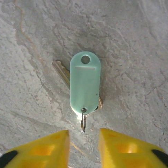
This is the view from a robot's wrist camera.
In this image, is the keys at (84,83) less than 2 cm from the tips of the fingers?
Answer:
No.
